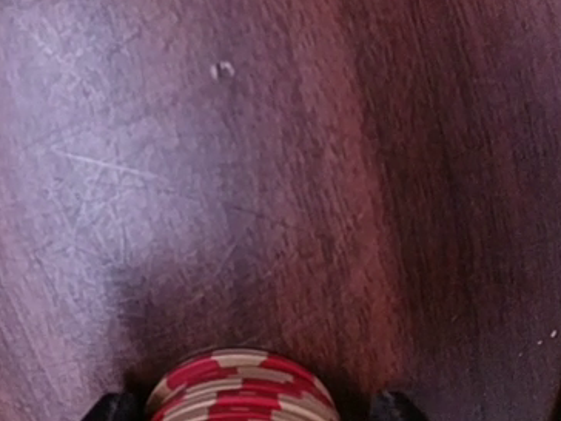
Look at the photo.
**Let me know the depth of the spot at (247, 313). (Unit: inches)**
4 inches

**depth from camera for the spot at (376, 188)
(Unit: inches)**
4 inches

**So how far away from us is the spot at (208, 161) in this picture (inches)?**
4 inches

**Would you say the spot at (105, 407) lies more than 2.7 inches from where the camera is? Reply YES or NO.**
YES

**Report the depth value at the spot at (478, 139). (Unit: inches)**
4 inches

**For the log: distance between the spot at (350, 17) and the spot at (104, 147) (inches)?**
2 inches

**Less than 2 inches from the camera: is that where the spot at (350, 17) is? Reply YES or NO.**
NO

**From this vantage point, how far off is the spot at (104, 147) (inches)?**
3 inches

